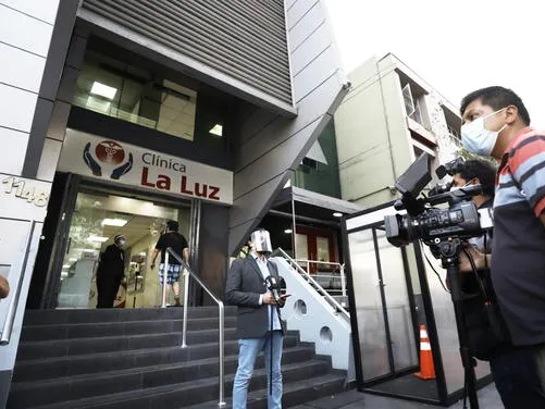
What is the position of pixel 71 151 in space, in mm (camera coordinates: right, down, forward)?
(-3822, -1009, 6624)

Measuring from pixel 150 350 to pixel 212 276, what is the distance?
3.30 metres

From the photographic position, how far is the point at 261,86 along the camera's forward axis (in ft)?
20.5

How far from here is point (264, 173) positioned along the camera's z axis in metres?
7.44

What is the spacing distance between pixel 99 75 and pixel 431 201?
8270mm

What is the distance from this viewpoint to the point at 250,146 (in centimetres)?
805

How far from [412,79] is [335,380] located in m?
13.7

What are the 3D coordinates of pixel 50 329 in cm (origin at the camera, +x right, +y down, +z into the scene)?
(-270, 152, 425)

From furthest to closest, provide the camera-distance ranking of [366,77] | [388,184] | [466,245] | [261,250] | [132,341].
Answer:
[366,77] → [388,184] → [132,341] → [261,250] → [466,245]

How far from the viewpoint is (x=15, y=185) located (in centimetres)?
368

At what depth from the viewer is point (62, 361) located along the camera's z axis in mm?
3748

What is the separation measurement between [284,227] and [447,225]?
9610 millimetres

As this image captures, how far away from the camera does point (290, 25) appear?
7297 millimetres

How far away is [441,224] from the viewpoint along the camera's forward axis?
1542 mm

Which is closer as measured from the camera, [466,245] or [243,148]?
[466,245]

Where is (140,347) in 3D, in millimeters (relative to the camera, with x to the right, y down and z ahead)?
(-1726, 1892, 4517)

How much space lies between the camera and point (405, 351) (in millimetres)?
5475

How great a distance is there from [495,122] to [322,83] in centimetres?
504

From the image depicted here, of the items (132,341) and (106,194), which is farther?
(106,194)

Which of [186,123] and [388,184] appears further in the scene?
[388,184]

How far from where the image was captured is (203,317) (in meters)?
5.68

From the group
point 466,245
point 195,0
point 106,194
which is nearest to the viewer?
point 466,245

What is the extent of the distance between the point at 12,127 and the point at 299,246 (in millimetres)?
8594
